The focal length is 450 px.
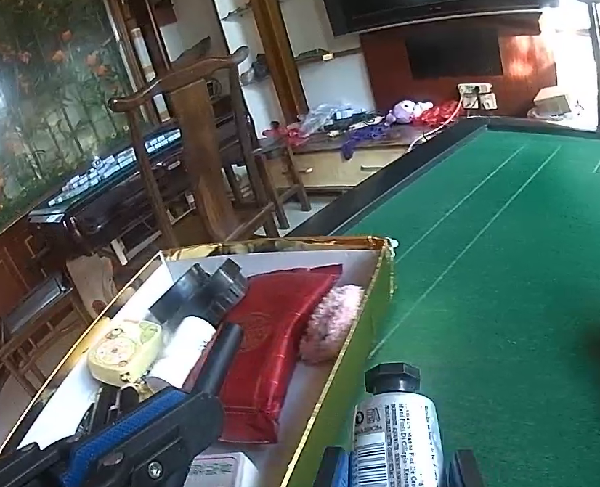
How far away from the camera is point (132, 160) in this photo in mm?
1743

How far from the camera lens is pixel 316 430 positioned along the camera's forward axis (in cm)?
19.8

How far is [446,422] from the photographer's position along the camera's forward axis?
21.6 cm

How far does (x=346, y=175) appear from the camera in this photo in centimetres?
246.0

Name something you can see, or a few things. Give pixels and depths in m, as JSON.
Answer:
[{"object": "black stick", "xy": [221, 354], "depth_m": 0.168}]

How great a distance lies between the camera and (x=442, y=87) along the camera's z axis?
89.88 inches

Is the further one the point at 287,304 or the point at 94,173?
the point at 94,173

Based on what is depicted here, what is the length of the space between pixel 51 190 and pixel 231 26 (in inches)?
61.68

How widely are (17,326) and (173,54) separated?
2446 mm

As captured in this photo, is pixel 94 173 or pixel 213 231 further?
pixel 94 173

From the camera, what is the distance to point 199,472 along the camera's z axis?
0.193 meters

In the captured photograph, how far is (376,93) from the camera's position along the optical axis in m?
2.577

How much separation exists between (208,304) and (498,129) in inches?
20.88

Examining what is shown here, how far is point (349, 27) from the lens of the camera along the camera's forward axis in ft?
7.684

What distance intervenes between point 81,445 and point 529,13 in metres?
2.302

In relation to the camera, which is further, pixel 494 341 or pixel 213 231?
pixel 213 231

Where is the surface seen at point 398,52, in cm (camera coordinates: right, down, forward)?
(48.8, -110.0, 233.4)

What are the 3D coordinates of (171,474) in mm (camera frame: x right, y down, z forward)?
(-44, 68, 123)
